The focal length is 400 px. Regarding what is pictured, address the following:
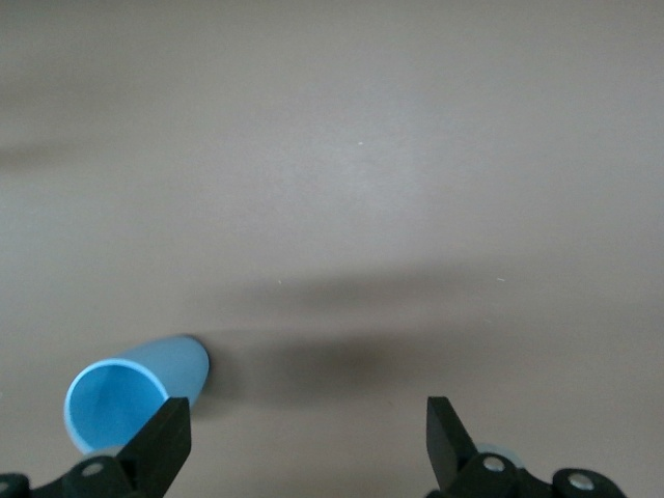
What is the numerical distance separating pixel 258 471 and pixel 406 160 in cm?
33.0

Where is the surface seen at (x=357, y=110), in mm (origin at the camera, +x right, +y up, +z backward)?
(19, 124, -348)

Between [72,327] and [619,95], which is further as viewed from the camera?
[72,327]

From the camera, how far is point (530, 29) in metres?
0.332

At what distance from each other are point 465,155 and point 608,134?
4.75 inches

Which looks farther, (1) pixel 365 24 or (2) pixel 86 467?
(1) pixel 365 24

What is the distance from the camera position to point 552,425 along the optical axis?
37.1 cm

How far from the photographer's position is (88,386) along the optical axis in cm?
30.1

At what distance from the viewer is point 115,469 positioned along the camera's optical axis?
0.341 ft

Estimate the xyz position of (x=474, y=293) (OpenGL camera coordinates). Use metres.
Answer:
(0.125, -0.036, -0.361)

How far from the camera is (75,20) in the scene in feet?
1.160

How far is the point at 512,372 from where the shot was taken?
14.46 inches

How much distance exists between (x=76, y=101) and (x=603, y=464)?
23.21 inches

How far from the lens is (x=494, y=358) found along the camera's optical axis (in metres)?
0.367

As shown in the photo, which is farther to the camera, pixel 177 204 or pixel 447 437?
pixel 177 204

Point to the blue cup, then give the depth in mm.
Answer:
[130, 394], 345 mm

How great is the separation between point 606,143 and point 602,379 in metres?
0.210

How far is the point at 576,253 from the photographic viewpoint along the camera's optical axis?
0.352 metres
